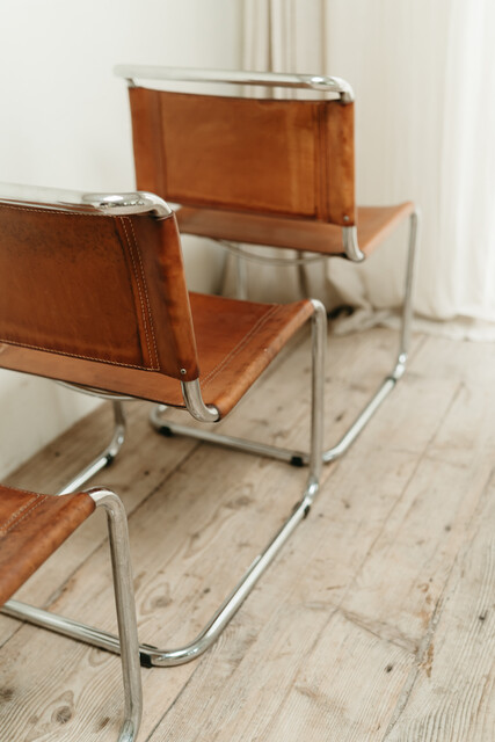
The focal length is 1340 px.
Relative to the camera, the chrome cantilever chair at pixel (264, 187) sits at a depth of 2.79 meters.
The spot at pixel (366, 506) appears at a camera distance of 2.82 meters.
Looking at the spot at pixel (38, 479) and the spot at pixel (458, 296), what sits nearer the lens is the spot at pixel (38, 479).
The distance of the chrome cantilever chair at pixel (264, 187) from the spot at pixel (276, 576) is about 0.80 meters.
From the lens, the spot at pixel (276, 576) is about 2.63 meters away.
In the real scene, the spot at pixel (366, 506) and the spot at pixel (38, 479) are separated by 0.72 meters, point to point.
